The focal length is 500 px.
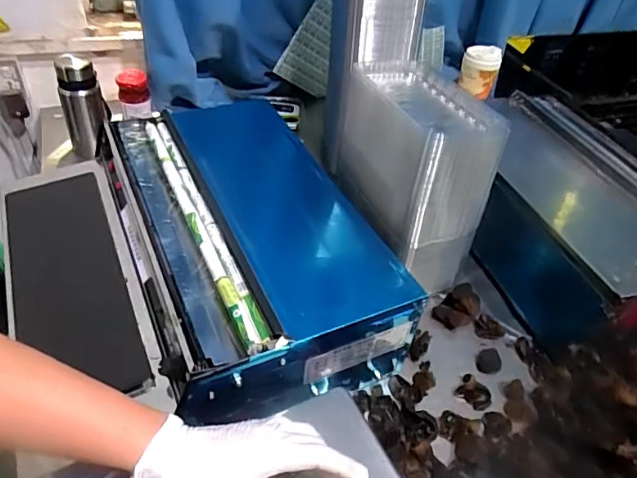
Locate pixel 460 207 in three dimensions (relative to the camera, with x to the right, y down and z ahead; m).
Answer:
(0.192, -0.043, 0.673)

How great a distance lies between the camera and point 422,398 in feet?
2.109

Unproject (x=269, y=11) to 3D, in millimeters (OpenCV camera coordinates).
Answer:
(-111, -518, 1130)

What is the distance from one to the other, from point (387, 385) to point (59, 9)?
1001 millimetres

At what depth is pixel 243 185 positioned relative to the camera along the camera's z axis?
803 mm

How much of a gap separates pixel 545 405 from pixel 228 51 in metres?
0.948

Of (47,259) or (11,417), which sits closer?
(11,417)

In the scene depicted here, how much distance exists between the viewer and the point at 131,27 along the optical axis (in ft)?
3.610

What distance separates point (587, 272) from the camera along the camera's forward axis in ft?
2.010

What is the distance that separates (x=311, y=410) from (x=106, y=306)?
2.471 ft

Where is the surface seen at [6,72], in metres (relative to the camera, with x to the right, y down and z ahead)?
(-0.644, -0.344, 1.025)

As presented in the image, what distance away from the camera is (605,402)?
0.636m

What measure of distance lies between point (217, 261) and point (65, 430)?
25.7cm

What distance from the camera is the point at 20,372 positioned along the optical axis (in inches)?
14.39

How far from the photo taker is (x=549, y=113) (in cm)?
93.5

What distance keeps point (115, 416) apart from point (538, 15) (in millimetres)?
1784

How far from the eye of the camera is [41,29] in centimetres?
106.1

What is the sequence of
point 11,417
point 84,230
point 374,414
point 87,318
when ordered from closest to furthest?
point 11,417 < point 374,414 < point 84,230 < point 87,318

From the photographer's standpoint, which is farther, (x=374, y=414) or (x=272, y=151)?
(x=272, y=151)

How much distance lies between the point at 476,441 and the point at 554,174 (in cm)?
44.6

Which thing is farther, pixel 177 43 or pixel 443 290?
pixel 177 43

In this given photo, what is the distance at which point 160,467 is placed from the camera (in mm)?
384

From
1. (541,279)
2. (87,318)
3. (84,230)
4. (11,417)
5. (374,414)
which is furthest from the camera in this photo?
(87,318)
